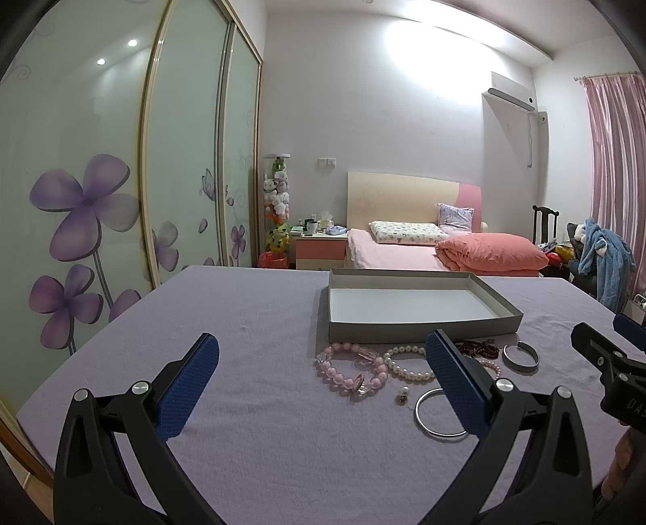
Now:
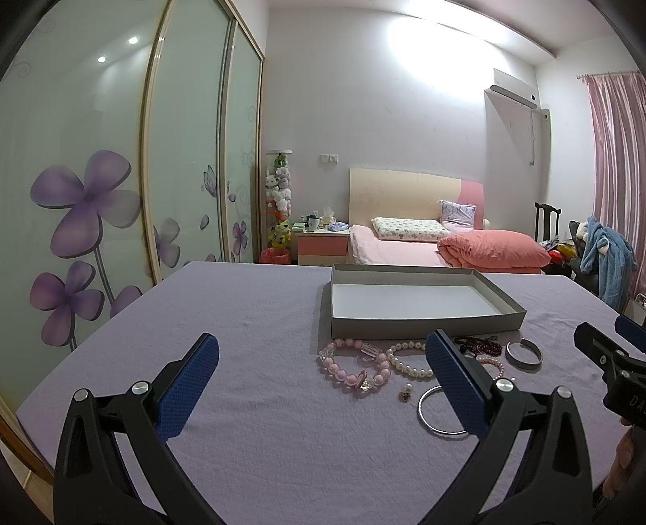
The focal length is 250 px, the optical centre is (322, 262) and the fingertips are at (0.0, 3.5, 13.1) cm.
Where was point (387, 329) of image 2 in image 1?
[385, 333]
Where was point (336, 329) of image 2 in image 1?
[334, 333]
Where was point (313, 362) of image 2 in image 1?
[311, 365]
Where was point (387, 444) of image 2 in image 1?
[384, 447]
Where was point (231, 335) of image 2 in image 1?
[229, 339]
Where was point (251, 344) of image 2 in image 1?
[249, 348]
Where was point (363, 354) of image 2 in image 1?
[360, 358]
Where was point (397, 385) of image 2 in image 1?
[394, 388]
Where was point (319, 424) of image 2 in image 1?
[317, 427]
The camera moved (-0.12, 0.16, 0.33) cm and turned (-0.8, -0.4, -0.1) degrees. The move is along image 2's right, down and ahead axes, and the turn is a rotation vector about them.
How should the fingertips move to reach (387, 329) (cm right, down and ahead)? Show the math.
Same point in image 1: (385, 333)
Lens distortion: small
Without the rotation = (385, 333) rotated by (0.8, 0.4, 0.1) degrees = (386, 329)
Parallax in x = 386 - 387 = -1 px, too small to triangulate
Depth ≈ 30.8 cm
Right of the camera ≈ 8.5 cm
Down from the camera ≈ 8.7 cm
From the fingertips = (right, down, depth) - fingertips = (8.5, 8.7, 30.8) - (0.0, 3.5, 13.1) = (8.5, 5.2, 17.7) cm
Would closing now pinch that exact spot? no
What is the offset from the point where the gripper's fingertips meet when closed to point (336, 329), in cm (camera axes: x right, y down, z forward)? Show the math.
Same point in image 1: (334, 333)
Lens distortion: small
Without the rotation = (334, 333) rotated by (0.8, 0.4, 0.1) degrees = (336, 329)
Parallax in x = 336 - 336 = 0 px, too small to triangulate
Depth ≈ 31.3 cm
Right of the camera ≈ 1.8 cm
Down from the camera ≈ 8.7 cm
From the fingertips = (right, down, depth) - fingertips = (1.8, 8.7, 31.3) - (0.0, 3.5, 13.1) = (1.8, 5.2, 18.2) cm
Would closing now pinch that exact spot? no
